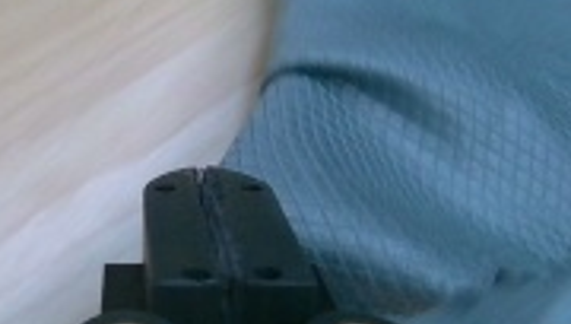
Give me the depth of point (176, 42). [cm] Its depth is about 18.8 centimetres.
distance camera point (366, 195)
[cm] The camera is 15.8 centimetres from point (366, 195).
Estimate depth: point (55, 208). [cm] 15.4 centimetres.
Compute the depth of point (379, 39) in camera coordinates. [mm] That's 184 millimetres.
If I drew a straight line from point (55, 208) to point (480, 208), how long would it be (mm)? That's roughly 94 millimetres.
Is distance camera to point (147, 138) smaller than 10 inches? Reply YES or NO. YES
